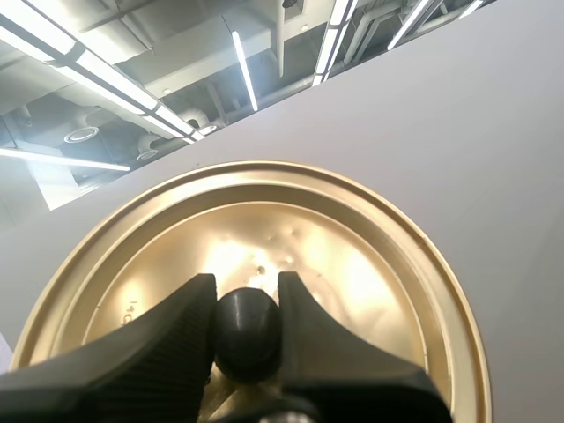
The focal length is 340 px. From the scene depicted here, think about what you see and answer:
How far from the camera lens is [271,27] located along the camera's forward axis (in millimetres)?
3707

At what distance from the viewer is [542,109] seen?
56.6 cm

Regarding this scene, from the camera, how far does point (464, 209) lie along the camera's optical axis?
57.2 cm

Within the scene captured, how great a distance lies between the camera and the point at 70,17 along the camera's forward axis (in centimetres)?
192.3

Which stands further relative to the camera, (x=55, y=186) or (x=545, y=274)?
(x=55, y=186)

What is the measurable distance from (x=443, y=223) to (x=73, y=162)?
4266mm

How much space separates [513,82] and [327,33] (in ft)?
10.97

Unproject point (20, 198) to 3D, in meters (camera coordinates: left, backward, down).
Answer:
(2.840, -3.604, -0.128)

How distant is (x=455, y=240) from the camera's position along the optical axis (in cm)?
57.4

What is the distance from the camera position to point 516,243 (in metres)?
0.57

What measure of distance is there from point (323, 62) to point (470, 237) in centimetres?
384.6

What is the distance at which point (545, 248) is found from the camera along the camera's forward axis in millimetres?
575

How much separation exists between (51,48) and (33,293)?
1.84 meters

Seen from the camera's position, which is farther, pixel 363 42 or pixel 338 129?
pixel 363 42

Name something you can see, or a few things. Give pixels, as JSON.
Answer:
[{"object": "gold lid", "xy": [370, 265]}]

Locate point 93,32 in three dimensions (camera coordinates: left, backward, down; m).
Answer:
(1.224, -2.139, -1.127)

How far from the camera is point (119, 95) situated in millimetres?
2784
